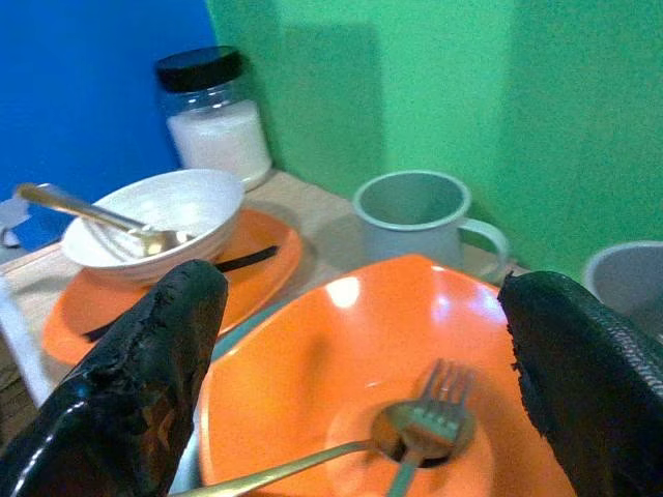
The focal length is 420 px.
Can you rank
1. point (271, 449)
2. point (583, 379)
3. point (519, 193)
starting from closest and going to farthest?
point (583, 379) < point (271, 449) < point (519, 193)

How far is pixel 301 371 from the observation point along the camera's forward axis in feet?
0.830

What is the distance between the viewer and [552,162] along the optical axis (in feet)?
0.956

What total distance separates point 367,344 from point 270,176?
0.332 meters

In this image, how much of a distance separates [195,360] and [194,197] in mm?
379

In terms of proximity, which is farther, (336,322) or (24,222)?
(24,222)

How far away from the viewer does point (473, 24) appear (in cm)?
28.6

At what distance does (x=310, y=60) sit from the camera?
42.4 cm

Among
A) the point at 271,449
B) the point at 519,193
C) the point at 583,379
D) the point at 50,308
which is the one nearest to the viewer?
the point at 583,379

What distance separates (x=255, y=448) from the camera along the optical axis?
21.5 cm

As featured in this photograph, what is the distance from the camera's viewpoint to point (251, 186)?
20.50 inches

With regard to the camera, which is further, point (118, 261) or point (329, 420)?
point (118, 261)

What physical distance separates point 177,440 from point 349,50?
1.238 feet

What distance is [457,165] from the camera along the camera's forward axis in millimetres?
352

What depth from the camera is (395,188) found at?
13.65 inches

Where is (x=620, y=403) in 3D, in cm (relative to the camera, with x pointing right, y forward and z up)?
(4.3, 6.2, -2.3)

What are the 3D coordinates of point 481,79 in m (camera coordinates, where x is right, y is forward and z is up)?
(0.108, 0.301, 0.119)

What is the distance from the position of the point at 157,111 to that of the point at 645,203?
51.0 centimetres

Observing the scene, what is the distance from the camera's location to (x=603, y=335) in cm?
6.8

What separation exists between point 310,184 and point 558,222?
294mm

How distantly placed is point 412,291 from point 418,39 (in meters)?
0.198

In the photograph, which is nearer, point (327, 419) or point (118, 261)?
point (327, 419)

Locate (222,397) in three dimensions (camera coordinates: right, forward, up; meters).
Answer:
(-0.056, 0.218, -0.079)
